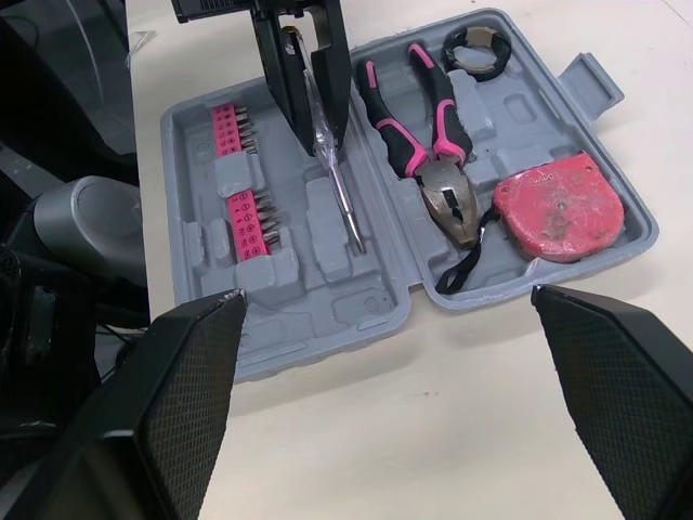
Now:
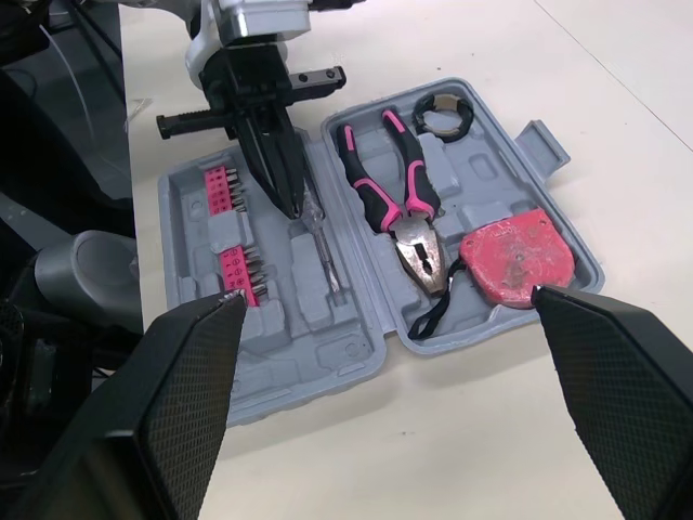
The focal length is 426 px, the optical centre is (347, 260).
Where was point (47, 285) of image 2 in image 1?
[46, 231]
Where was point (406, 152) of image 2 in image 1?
[435, 90]
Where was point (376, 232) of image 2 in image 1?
[400, 177]
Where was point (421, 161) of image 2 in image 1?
[452, 101]
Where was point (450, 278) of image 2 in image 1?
[482, 229]
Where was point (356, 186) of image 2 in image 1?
[379, 127]
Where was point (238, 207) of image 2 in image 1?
[248, 149]
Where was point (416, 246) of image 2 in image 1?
[445, 192]
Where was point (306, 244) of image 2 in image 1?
[323, 189]
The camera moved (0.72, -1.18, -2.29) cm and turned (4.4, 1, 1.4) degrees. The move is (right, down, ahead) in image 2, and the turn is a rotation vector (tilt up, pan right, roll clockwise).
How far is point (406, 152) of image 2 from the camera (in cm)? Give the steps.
In image 1: (435, 90)
Lens distortion: small
Corrected for the turn = (435, 90) rotated by (-4.4, -1, -1.4) degrees = (421, 125)
Parallax in y = 125 − 152 = -27 px
Pixels from centre = 125 − 260 = -135 px
Depth = (focal length × move down − pixels from centre × move ahead) ÷ parallax = (426 × (-1.18) − (-135) × (-2.29)) ÷ (-27) = (-502.68 − 309.15) ÷ (-27) = -811.83 ÷ (-27) = 30.1 cm
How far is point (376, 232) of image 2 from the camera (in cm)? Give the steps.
In image 1: (400, 177)
Lens distortion: small
Corrected for the turn = (400, 177) rotated by (-4.4, -1, -1.4) degrees = (390, 209)
Parallax in y = 209 − 232 = -23 px
Pixels from centre = 209 − 260 = -51 px
Depth = (focal length × move down − pixels from centre × move ahead) ÷ parallax = (426 × (-1.18) − (-51) × (-2.29)) ÷ (-23) = (-502.68 − 116.79) ÷ (-23) = -619.47 ÷ (-23) = 26.9 cm
